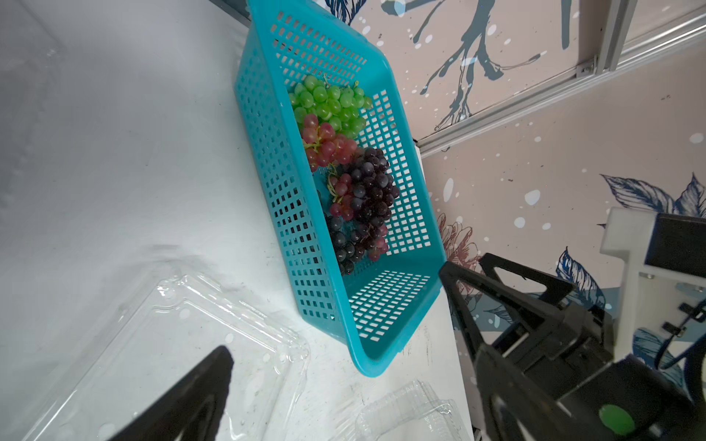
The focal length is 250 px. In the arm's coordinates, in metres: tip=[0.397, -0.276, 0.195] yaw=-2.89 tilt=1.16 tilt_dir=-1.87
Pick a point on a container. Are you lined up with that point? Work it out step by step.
Container: at (177, 317)
Going straight down, the gripper lands at: (180, 346)
Error right in the picture: about -0.007 m
Error up in the picture: about 0.019 m
Picture right, in the arm's axes = (cos(yaw), sin(yaw)) = (cos(-2.89), sin(-2.89)) = (-0.969, -0.249)
Picture up, in the arm's axes = (-sin(yaw), cos(yaw)) = (0.249, -0.969)
Move = error right * picture right + error up * picture up = -0.007 * (-0.969, -0.249) + 0.019 * (0.249, -0.969) = (0.012, -0.017) m
New position = tip + move = (0.397, -0.276) + (0.012, -0.017) = (0.409, -0.293) m
Length of the move = sqrt(0.012^2 + (-0.017)^2) = 0.021 m
Lined up (within 0.02 m)? 0.021 >= 0.02, so no
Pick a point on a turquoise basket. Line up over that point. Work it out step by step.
Turquoise basket: at (368, 307)
Going straight down, the gripper lands at: (180, 346)
Error right in the picture: about 0.182 m
Error up in the picture: about 0.038 m
Picture right, in the arm's axes = (cos(yaw), sin(yaw)) = (cos(-2.89), sin(-2.89)) = (-0.969, -0.249)
Picture up, in the arm's axes = (-sin(yaw), cos(yaw)) = (0.249, -0.969)
Move = error right * picture right + error up * picture up = 0.182 * (-0.969, -0.249) + 0.038 * (0.249, -0.969) = (-0.167, -0.082) m
New position = tip + move = (0.397, -0.276) + (-0.167, -0.082) = (0.230, -0.358) m
Length of the move = sqrt((-0.167)^2 + (-0.082)^2) = 0.186 m
Lined up before moving (within 0.02 m)? 0.186 >= 0.02, so no
